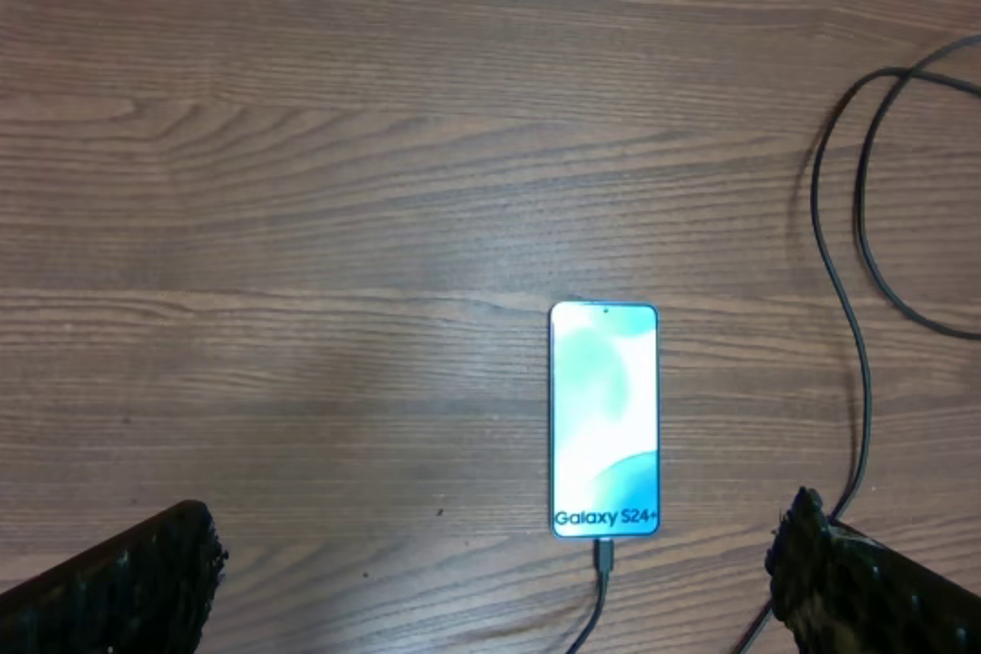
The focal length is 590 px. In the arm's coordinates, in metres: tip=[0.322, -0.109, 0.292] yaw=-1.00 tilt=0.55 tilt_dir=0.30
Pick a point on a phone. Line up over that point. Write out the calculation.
Phone: at (604, 333)
Spot straight below the gripper: (431, 409)
Gap right in the picture ≈ 0.114 m
Gap up in the picture ≈ 0.052 m
Picture right, in the arm's axes = (cos(yaw), sin(yaw)) = (cos(-1.00), sin(-1.00)) = (0.540, -0.841)
Picture up, in the arm's axes = (-sin(yaw), cos(yaw)) = (0.841, 0.540)
Move = gap right · picture right + gap up · picture up = 0.114 · (0.540, -0.841) + 0.052 · (0.841, 0.540) = (0.105, -0.068) m
New position = tip + move = (0.322, -0.109) + (0.105, -0.068) = (0.427, -0.177) m
Distance to move = √(0.105² + (-0.068)²) = 0.125 m
Lined up to begin with (within 0.02 m)? 0.125 ≥ 0.02, so no
